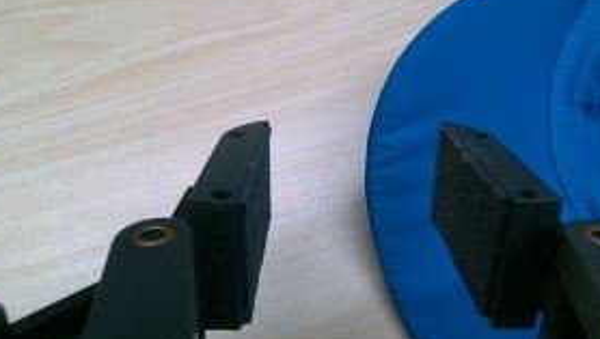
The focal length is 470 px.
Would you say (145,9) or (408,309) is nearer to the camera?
(408,309)

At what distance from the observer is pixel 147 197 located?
15.8cm

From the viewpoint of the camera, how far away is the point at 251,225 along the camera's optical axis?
8.3cm

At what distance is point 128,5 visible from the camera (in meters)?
0.20

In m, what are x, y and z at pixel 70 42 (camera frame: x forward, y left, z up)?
(0.193, 0.093, 0.052)

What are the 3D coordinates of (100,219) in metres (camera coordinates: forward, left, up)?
(0.155, 0.064, -0.016)

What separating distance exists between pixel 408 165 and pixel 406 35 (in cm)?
8.4

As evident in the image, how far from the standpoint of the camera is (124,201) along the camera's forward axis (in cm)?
15.8

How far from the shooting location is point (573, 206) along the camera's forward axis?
5.60 inches

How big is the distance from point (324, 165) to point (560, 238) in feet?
0.32

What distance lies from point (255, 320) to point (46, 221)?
0.08 metres

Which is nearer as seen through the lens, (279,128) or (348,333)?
(348,333)

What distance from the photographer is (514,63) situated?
0.15 meters

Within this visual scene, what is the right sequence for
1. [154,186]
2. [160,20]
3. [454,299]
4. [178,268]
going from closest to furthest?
[178,268]
[454,299]
[154,186]
[160,20]

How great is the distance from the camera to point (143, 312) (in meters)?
0.06

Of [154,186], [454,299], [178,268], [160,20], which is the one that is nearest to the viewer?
[178,268]

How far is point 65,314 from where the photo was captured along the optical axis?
6.9cm

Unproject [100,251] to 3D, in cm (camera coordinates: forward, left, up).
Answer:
(14.9, 6.2, -2.5)

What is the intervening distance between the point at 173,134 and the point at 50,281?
0.06 meters

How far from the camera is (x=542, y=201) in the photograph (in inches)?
2.89

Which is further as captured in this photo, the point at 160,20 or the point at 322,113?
the point at 160,20

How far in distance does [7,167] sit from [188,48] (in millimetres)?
78

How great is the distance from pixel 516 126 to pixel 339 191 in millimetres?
61
